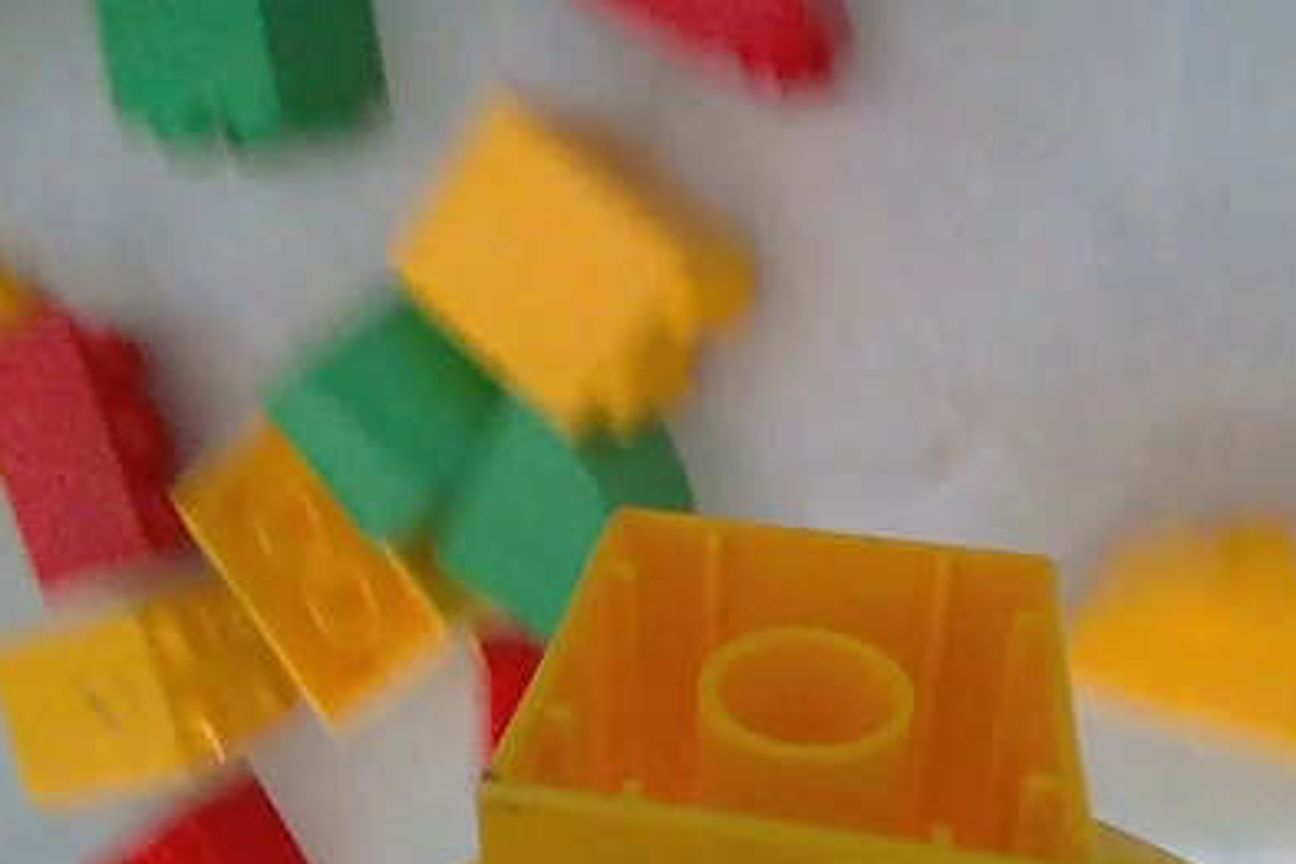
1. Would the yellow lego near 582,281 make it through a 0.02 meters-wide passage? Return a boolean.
false
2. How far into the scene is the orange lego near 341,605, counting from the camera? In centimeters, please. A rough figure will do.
22 centimeters
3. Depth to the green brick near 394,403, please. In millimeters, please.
203 millimeters
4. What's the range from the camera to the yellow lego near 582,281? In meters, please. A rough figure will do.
0.18 meters
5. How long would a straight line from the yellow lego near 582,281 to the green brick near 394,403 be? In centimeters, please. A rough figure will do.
4 centimeters
